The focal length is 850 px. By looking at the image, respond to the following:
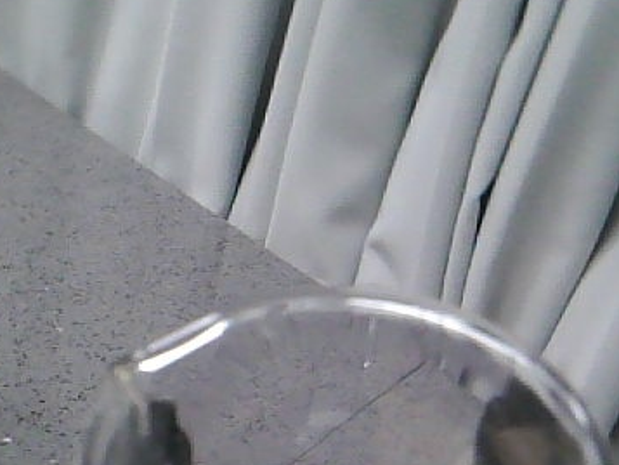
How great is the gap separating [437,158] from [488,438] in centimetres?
45.4

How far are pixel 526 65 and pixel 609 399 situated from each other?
0.208 m

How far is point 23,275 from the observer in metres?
0.541

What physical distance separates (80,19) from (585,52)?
0.460 metres

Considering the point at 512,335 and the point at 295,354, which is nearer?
the point at 295,354

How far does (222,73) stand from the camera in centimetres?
64.9

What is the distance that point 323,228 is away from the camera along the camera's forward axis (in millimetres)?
623

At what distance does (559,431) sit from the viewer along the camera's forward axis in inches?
3.38

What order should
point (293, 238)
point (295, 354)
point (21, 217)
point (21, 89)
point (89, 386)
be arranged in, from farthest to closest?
point (21, 89), point (293, 238), point (21, 217), point (89, 386), point (295, 354)

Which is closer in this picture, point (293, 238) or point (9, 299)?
point (9, 299)

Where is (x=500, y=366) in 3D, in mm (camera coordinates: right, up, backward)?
(20, -14, -90)

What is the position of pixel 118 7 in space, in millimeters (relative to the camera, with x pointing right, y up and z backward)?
(-163, 192, -736)

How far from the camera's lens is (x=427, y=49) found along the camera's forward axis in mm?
581

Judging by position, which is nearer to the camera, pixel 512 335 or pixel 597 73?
pixel 597 73

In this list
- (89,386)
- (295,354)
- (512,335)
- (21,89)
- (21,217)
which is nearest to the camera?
(295,354)

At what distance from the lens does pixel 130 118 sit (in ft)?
2.428

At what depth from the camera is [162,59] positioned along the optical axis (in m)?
0.686

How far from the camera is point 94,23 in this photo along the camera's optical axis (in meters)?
0.754

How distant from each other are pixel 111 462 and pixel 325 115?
0.519 metres

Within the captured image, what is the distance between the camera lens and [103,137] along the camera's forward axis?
75.2 cm

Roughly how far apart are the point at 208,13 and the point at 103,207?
166 mm

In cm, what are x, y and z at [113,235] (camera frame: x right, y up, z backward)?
(-14.0, -0.2, -61.4)

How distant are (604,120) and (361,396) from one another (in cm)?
42.8
